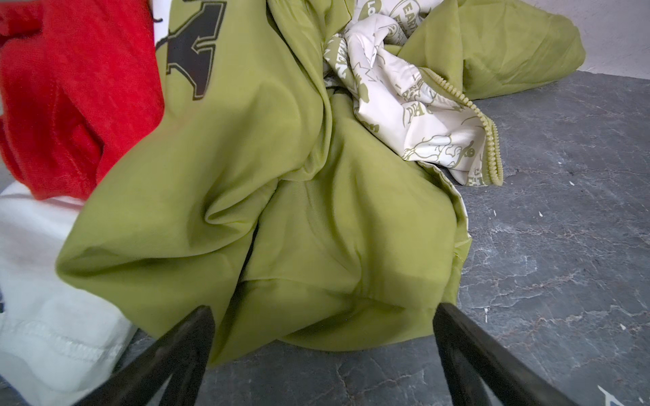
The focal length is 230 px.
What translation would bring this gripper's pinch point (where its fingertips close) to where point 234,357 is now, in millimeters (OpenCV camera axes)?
(-40, 19, 9)

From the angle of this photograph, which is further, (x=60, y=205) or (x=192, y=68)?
(x=60, y=205)

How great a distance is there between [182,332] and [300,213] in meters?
0.09

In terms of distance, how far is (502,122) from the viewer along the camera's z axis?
10.10 inches

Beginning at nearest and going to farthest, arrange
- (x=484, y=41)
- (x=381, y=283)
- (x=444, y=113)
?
1. (x=381, y=283)
2. (x=444, y=113)
3. (x=484, y=41)

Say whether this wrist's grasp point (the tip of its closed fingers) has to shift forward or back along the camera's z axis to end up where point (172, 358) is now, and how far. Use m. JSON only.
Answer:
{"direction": "back", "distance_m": 0.022}

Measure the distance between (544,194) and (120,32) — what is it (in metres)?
0.33

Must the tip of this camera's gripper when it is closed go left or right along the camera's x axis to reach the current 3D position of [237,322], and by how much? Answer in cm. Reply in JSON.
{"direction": "left", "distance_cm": 4.3}

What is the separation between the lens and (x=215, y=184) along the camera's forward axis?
0.11 metres

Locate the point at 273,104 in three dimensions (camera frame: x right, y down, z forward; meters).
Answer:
(-0.025, -0.040, 0.108)

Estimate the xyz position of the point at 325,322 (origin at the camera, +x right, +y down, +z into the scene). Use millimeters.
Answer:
(0, 68, 129)

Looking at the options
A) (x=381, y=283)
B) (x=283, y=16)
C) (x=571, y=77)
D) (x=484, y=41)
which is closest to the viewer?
(x=381, y=283)

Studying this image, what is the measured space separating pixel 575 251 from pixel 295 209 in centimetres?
21.6

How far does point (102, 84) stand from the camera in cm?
11.6

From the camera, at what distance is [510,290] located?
158 millimetres

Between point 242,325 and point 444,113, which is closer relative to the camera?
point 242,325

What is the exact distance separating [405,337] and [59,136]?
21.8 cm

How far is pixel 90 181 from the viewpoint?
5.35 inches

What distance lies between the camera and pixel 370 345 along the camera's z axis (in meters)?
0.12

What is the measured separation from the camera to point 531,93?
0.29m

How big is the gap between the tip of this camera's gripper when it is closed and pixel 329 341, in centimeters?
4.0

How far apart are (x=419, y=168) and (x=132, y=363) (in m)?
0.18

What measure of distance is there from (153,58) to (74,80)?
3.7 cm

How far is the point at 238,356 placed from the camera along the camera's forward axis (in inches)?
4.12

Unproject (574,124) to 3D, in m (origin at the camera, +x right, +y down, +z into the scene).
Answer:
(0.286, -0.074, 0.260)

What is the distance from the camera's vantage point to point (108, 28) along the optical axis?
0.12 meters

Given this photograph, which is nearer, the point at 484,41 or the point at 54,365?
the point at 54,365
